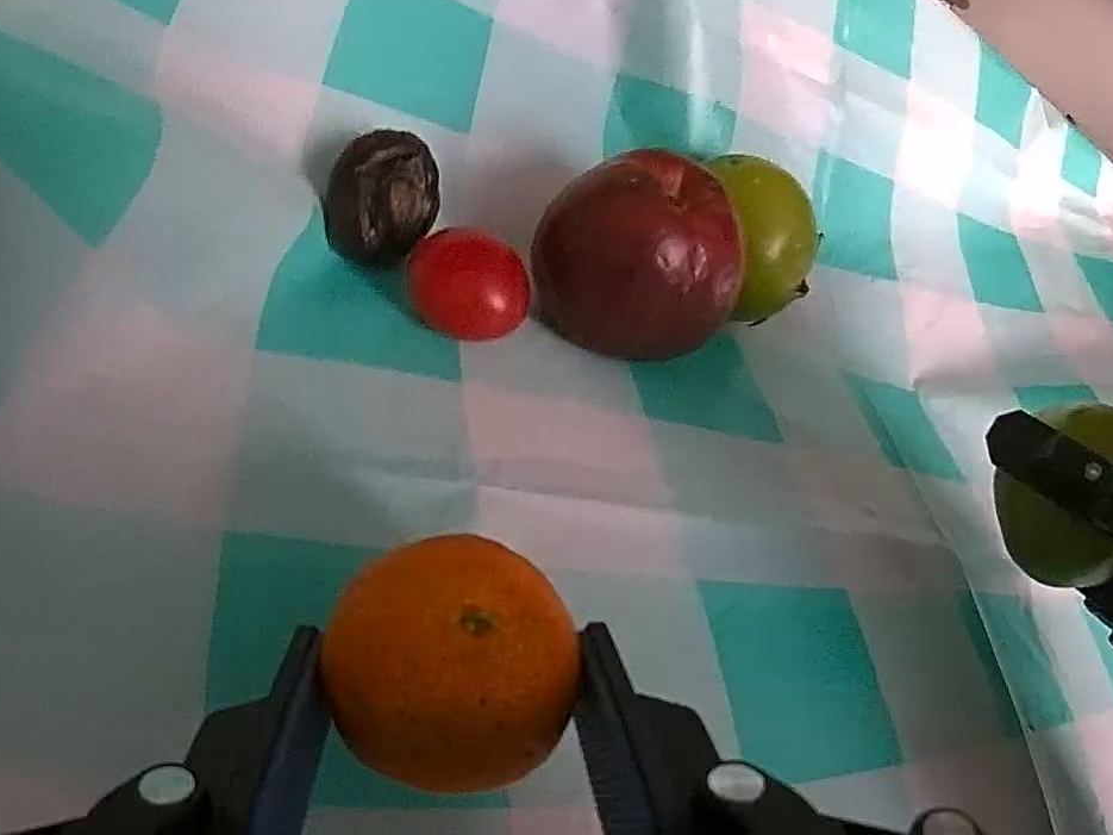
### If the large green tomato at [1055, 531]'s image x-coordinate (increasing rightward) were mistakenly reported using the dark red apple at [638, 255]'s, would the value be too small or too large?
Too small

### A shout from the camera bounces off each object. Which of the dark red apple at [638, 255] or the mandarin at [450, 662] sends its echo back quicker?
The mandarin

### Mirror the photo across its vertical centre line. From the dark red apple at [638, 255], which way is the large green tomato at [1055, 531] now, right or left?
Left

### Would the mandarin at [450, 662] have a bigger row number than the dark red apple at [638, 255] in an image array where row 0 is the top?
Yes

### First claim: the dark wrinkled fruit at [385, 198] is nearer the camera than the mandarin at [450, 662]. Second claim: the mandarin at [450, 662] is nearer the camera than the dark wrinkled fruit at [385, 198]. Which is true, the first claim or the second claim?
The second claim

